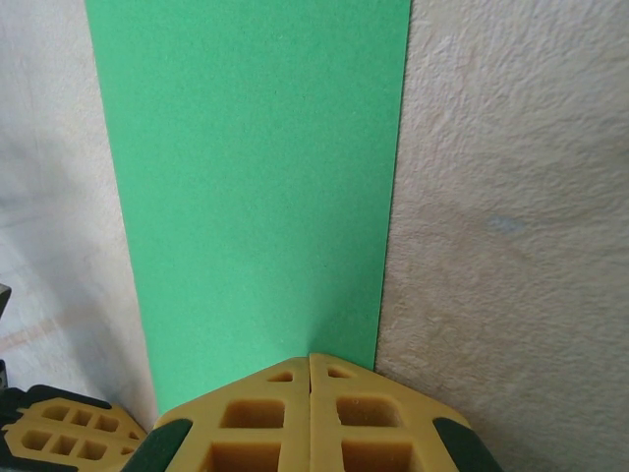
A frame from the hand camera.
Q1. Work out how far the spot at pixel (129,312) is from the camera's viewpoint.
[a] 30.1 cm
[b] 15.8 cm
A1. b

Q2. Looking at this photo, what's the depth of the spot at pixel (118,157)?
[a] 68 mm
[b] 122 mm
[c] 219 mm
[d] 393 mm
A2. b

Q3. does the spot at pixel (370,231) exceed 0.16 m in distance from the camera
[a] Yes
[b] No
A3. b

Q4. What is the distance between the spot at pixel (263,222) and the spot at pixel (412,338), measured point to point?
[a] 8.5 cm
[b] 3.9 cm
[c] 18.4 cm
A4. b

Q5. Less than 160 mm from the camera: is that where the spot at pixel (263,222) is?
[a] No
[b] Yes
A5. b

